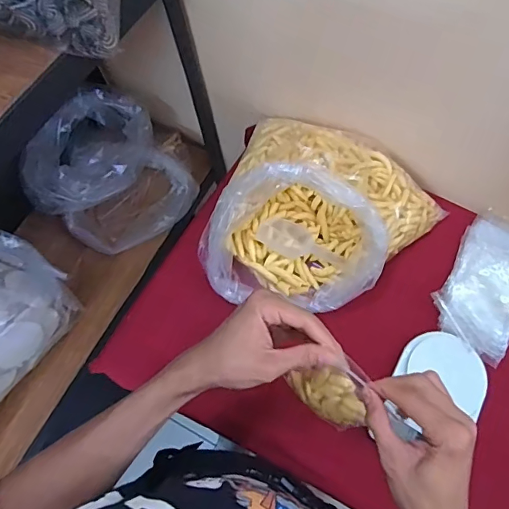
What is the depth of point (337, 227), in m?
0.603
